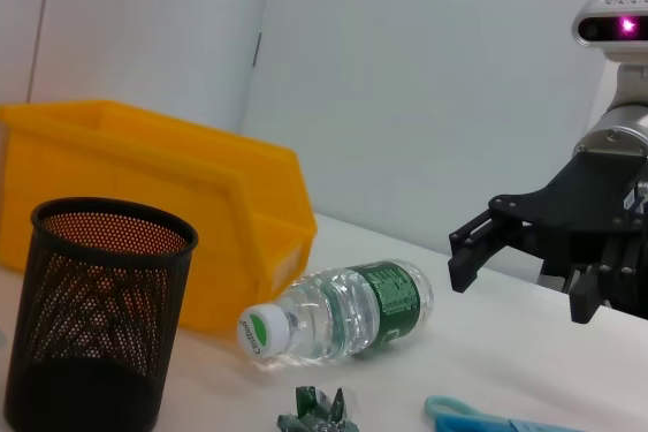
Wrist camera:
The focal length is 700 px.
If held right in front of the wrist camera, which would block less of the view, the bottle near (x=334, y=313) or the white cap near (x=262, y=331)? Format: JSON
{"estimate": "the white cap"}
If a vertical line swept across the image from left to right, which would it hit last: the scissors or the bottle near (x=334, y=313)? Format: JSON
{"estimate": "the scissors"}
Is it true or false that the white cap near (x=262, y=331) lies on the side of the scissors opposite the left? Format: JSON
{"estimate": "false"}
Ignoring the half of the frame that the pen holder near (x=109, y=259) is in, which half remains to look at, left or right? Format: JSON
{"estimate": "right"}
